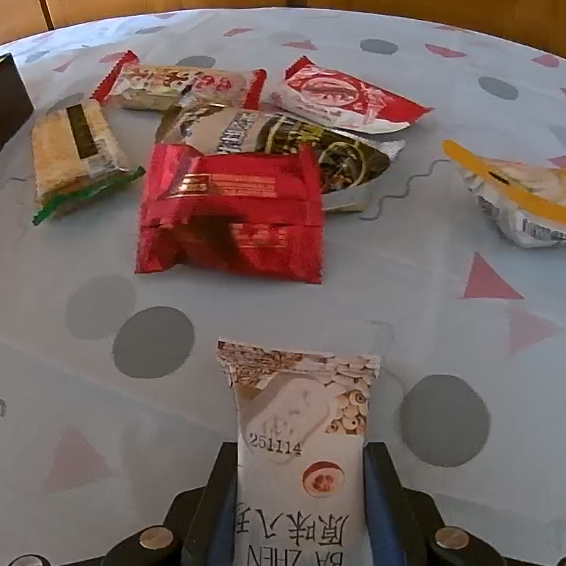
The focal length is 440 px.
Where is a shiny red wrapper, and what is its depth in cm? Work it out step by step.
Position in the image: (234, 212)
Opposite edges: (228, 271), (236, 153)
Span in pixels = √((236 - 228)² + (271 - 153)²) = 118 px
True span ≈ 4.4 cm
Depth = focal length · true span / span in pixels = 440 · 4.4 / 118 = 16.4 cm
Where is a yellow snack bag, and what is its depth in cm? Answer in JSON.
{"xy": [542, 206], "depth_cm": 13.7}
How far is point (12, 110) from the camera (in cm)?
23.5
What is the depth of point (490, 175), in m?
0.15
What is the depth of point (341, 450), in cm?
11.4
